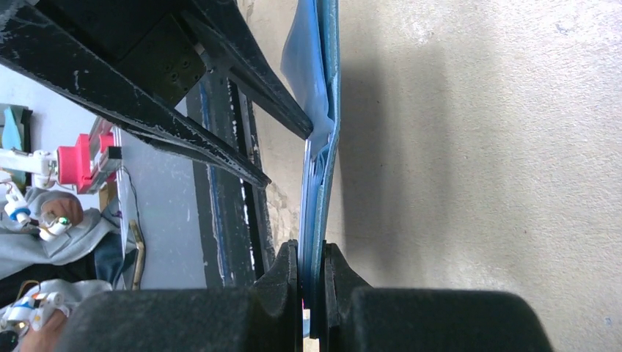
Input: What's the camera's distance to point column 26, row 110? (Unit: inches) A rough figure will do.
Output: Roughly 91 in
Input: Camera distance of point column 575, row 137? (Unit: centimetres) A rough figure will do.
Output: Roughly 13 cm
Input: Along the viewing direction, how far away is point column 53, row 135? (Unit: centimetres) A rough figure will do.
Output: Roughly 231 cm
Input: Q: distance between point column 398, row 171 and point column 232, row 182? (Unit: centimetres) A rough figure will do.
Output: Roughly 20 cm
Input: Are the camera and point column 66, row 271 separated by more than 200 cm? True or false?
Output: False
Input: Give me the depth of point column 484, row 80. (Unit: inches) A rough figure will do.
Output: Roughly 6 in
